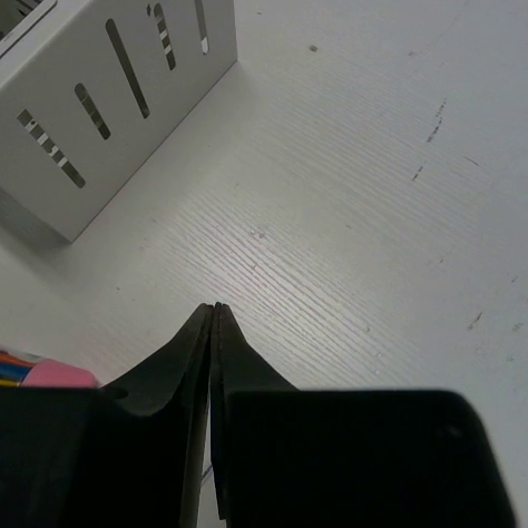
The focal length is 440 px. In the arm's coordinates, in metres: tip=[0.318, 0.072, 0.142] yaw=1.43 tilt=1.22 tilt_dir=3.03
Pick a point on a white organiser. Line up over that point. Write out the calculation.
White organiser: pixel (55, 90)
Spot straight below the gripper: (235, 361)
Offset right in the image ≈ -0.082 m
Offset up in the image ≈ 0.116 m
Image right, in the arm's axes = (cos(yaw), sin(yaw)) = (cos(1.43), sin(1.43)) = (0.140, 0.990)
Image up, in the arm's axes = (-sin(yaw), cos(yaw)) = (-0.990, 0.140)
Move = offset right × image right + offset up × image up = -0.082 × (0.140, 0.990) + 0.116 × (-0.990, 0.140) = (-0.126, -0.065) m
New position = tip + move = (0.318, 0.072) + (-0.126, -0.065) = (0.192, 0.007) m
Length of the move = √((-0.126)² + (-0.065)²) = 0.142 m
Lined up already (within 0.02 m)? 0.142 ≥ 0.02, so no
